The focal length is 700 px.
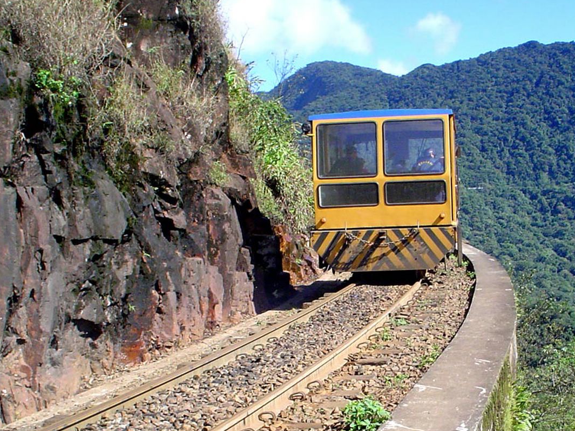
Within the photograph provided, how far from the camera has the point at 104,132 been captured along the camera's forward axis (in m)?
8.30

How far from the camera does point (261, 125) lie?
16.7 meters

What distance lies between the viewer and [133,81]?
9036 mm

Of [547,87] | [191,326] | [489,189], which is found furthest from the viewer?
[547,87]

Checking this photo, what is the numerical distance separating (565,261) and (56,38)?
3172cm

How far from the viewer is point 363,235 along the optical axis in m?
12.1

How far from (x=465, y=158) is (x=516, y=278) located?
39.3m

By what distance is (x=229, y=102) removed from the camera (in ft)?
47.6

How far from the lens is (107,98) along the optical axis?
330 inches

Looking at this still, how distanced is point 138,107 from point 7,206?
294 cm

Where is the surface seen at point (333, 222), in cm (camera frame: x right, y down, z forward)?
(80, 12, 1227)

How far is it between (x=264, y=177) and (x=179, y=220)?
21.8 ft

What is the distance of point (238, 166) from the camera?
41.1 feet

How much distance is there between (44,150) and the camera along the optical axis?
698 cm

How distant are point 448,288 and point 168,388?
6.92 meters

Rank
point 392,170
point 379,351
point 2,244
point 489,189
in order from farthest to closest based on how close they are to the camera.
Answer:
point 489,189 → point 392,170 → point 379,351 → point 2,244

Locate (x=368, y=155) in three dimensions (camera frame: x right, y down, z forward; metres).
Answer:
(1.41, -1.05, 12.25)

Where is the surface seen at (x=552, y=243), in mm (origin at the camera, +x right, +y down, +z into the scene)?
(14597, 1516, 38500)

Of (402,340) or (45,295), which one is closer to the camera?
(45,295)

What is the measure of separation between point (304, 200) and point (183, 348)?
336 inches

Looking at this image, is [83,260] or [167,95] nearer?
[83,260]

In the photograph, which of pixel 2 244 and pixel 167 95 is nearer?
pixel 2 244

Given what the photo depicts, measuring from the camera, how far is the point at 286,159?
17.1 metres
